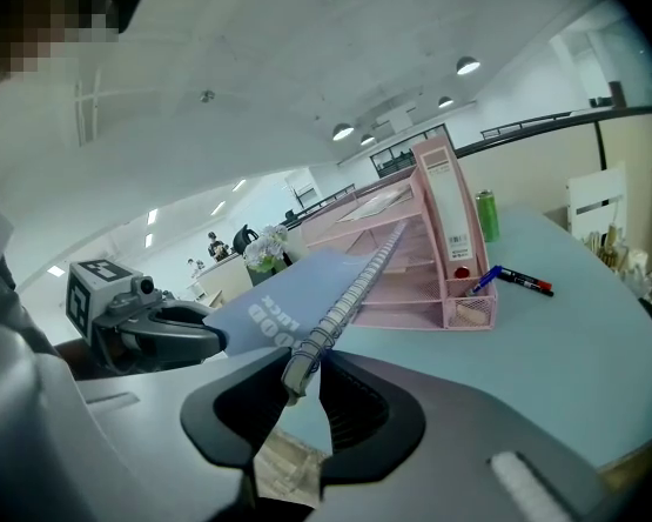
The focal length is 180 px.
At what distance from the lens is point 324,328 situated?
101 mm

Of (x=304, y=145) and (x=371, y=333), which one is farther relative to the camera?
(x=304, y=145)

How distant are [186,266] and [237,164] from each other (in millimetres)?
4140

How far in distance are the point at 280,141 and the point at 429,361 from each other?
444.9 centimetres

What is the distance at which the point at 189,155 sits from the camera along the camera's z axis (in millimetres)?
2069

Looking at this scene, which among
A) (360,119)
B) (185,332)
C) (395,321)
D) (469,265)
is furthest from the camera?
(360,119)

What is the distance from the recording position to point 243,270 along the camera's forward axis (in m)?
1.42

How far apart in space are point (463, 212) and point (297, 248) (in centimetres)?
91.4

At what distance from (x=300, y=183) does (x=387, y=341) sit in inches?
226.23

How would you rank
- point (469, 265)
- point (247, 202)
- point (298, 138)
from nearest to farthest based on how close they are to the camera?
point (469, 265), point (298, 138), point (247, 202)

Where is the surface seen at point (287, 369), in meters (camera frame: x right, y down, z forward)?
(-0.020, 0.060, 0.087)

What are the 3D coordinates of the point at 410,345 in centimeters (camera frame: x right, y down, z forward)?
(16.9, 16.4, 31.9)

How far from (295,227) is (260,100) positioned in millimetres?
3358

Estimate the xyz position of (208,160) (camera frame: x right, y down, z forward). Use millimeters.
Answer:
(-1924, -1703, 2365)

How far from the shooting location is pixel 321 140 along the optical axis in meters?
4.49

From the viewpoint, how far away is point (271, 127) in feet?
10.21

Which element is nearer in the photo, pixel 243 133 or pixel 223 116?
pixel 223 116

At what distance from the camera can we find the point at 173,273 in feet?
15.04

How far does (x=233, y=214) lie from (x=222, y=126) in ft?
12.22

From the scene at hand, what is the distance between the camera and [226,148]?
254.9 centimetres

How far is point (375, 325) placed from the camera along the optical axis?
0.41 meters

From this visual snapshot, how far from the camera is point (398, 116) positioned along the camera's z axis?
4612 millimetres

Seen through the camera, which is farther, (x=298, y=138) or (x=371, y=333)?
(x=298, y=138)
